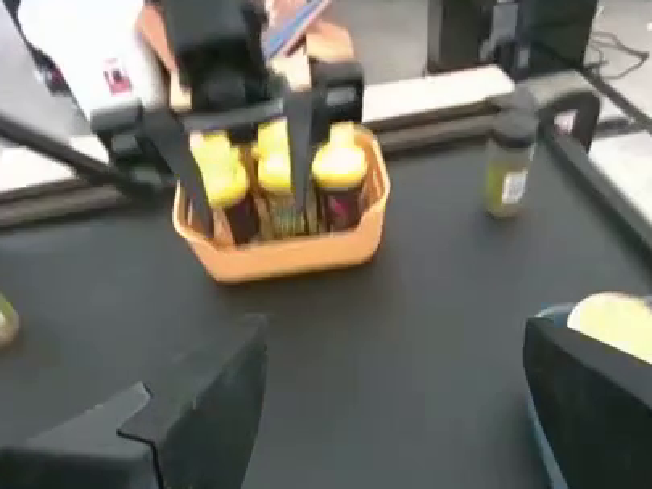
The camera depth at the point at <329, 20> is 309 cm.
The camera depth at the point at <118, 47> is 201 cm.
The camera depth at the point at <33, 362> is 49 cm.
The camera depth at the point at <139, 308> is 52 cm.
